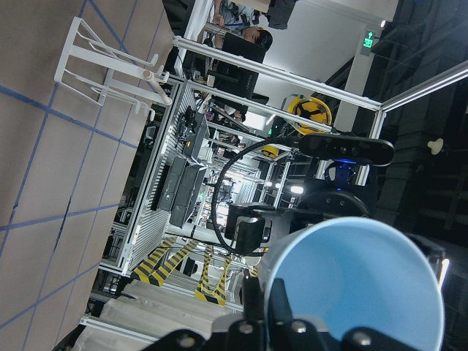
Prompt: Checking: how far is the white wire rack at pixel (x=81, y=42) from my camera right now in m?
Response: It's about 0.699 m away.

